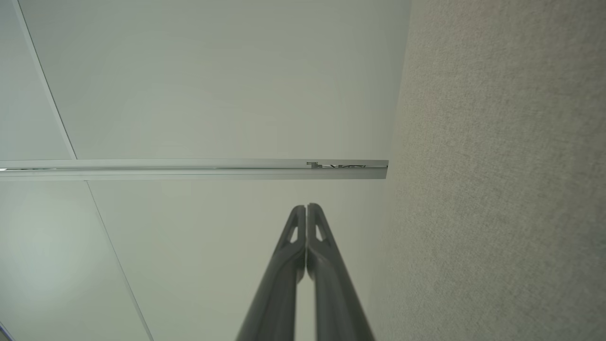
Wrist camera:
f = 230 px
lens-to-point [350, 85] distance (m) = 0.650
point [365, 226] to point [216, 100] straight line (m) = 0.628
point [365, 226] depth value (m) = 0.824
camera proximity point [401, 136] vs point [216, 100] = point [401, 136]
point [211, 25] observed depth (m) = 0.597
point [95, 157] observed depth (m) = 0.723
